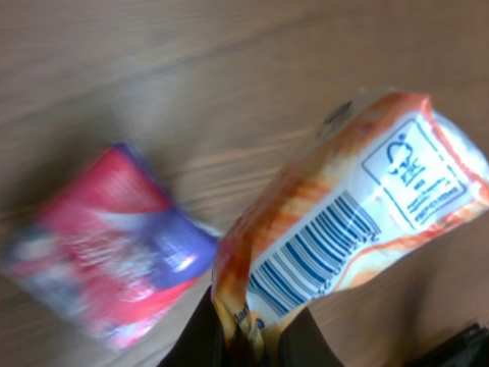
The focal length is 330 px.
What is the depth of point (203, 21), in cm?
31.4
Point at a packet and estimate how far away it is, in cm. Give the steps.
Location: (111, 254)
Edge pixels: (55, 311), (169, 197)
Apparent span = √((169 − 55)² + (311 − 197)²) = 161 px
Physical span ≈ 12.3 cm
Depth = focal length × physical span ÷ apparent span = 330 × 12.3 ÷ 161 = 25.2 cm
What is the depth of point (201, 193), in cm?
33.6
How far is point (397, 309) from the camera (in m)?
0.460
